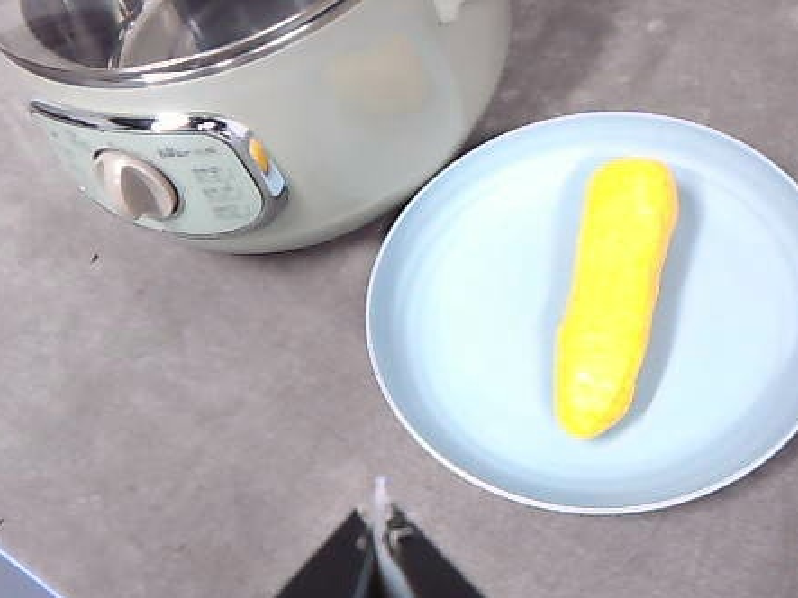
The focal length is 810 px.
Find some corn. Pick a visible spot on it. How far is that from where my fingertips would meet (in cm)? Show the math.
Where the fingertips would meet: pixel (377, 527), depth: about 13.4 cm
Corn: pixel (613, 292), depth: about 33.6 cm
Forward = object depth - fingertip depth = 33.6 - 13.4 = 20.2 cm
Right of the fingertips: about 9.7 cm
Down from the fingertips: about -5.8 cm
Straight-line distance = sqrt(forward^2 + right^2 + down^2) = sqrt(20.2^2 + 9.7^2 + (-5.8)^2) = 23.1 cm
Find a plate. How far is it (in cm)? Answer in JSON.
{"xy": [454, 328], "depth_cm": 38.3}
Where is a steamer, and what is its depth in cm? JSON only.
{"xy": [328, 103], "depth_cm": 33.8}
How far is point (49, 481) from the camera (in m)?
0.403
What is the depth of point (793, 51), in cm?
41.3
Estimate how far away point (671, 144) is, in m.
0.386
